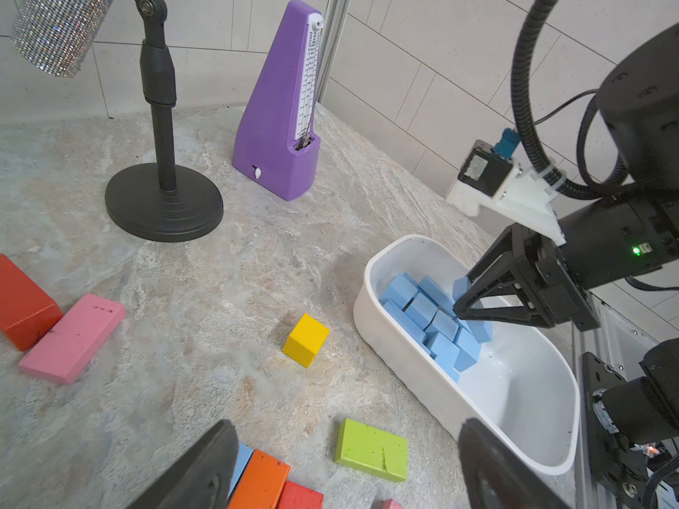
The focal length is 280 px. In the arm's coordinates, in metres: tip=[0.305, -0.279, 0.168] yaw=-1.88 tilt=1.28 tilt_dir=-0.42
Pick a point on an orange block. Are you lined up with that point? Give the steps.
Orange block: at (258, 492)
Going straight down, the gripper lands at: (276, 498)
Offset right in the picture ≈ -0.013 m
Offset up in the picture ≈ 0.003 m
Picture right, in the arm's axes = (cos(yaw), sin(yaw)) = (cos(-1.88), sin(-1.88)) = (-0.304, -0.953)
Picture up, in the arm's axes = (-sin(yaw), cos(yaw)) = (0.953, -0.304)
Move = offset right × picture right + offset up × picture up = -0.013 × (-0.304, -0.953) + 0.003 × (0.953, -0.304) = (0.007, 0.011) m
Target = tip + move = (0.305, -0.279) + (0.007, 0.011) = (0.312, -0.268) m
Distance to move = √(0.007² + 0.011²) = 0.013 m
Lined up (within 0.02 m)? 0.013 < 0.02, so yes
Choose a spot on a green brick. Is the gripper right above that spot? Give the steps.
Green brick: at (371, 449)
Going straight down, the gripper lands at: (276, 498)
Offset right in the picture ≈ 0.070 m
Offset up in the picture ≈ 0.033 m
Picture right, in the arm's axes = (cos(yaw), sin(yaw)) = (cos(-1.88), sin(-1.88)) = (-0.304, -0.953)
Picture up, in the arm's axes = (-sin(yaw), cos(yaw)) = (0.953, -0.304)
Move = offset right × picture right + offset up × picture up = 0.070 × (-0.304, -0.953) + 0.033 × (0.953, -0.304) = (0.010, -0.077) m
Target = tip + move = (0.305, -0.279) + (0.010, -0.077) = (0.315, -0.356) m
Distance to move = √(0.010² + (-0.077)²) = 0.078 m
Lined up (within 0.02 m)? 0.078 ≥ 0.02, so no
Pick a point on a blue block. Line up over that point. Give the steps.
Blue block: at (422, 310)
Going straight down, the gripper lands at: (276, 498)
Offset right in the picture ≈ 0.132 m
Offset up in the picture ≈ 0.163 m
Picture right, in the arm's axes = (cos(yaw), sin(yaw)) = (cos(-1.88), sin(-1.88)) = (-0.304, -0.953)
Picture up, in the arm's axes = (-sin(yaw), cos(yaw)) = (0.953, -0.304)
Move = offset right × picture right + offset up × picture up = 0.132 × (-0.304, -0.953) + 0.163 × (0.953, -0.304) = (0.115, -0.175) m
Target = tip + move = (0.305, -0.279) + (0.115, -0.175) = (0.420, -0.454) m
Distance to move = √(0.115² + (-0.175)²) = 0.209 m
Lined up to begin with (within 0.02 m)? 0.209 ≥ 0.02, so no
